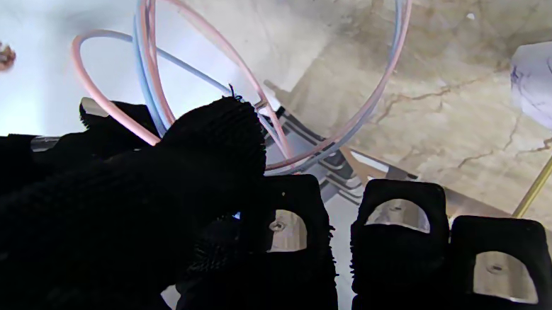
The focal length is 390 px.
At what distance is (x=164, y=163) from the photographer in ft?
0.240

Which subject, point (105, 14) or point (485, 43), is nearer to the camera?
point (485, 43)

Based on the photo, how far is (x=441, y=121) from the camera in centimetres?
38.6

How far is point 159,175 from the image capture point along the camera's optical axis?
0.070 m

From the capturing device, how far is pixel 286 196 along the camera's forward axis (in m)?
0.103

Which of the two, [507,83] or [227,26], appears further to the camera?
[227,26]

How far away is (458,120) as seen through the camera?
358 mm

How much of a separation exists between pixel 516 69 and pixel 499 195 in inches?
11.62

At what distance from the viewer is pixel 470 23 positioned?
23.1cm

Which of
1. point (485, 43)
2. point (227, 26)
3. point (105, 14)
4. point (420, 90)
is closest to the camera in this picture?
point (485, 43)

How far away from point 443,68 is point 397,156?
0.343m

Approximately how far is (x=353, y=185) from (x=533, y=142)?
0.528m

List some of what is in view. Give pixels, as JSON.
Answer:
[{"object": "earphone cable", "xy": [398, 17]}]

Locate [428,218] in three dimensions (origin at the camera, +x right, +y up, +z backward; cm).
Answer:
(3.8, -1.6, -9.2)

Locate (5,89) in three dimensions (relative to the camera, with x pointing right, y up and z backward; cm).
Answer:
(-94.6, 22.8, -143.9)

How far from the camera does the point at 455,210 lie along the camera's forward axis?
587 millimetres

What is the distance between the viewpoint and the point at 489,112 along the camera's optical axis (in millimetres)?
307

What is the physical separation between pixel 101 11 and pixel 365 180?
3.734ft
